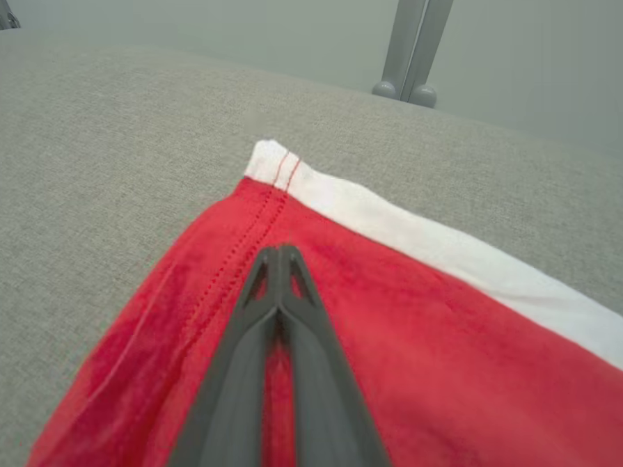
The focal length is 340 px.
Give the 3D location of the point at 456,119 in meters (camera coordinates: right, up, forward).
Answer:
(0.115, 0.092, 0.290)

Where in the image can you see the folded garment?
[447,339]

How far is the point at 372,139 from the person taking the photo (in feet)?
0.801

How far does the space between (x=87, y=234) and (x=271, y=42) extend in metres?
0.562

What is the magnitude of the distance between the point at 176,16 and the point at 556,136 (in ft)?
2.290

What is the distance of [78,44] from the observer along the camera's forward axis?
336mm

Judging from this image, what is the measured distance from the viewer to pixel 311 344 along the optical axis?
6.8 centimetres

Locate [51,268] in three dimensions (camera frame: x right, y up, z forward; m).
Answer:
(-0.125, -0.017, 0.149)

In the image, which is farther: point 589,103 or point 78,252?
point 589,103

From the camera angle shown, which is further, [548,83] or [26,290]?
[548,83]

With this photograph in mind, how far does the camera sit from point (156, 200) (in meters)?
0.182

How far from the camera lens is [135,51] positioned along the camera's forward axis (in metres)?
0.330

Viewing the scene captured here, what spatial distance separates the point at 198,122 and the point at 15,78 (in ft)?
0.651

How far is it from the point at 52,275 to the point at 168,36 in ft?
2.283

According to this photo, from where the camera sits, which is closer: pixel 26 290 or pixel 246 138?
pixel 26 290

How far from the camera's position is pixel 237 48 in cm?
63.6

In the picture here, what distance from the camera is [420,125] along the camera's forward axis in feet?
0.890

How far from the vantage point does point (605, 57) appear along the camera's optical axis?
1.574 ft
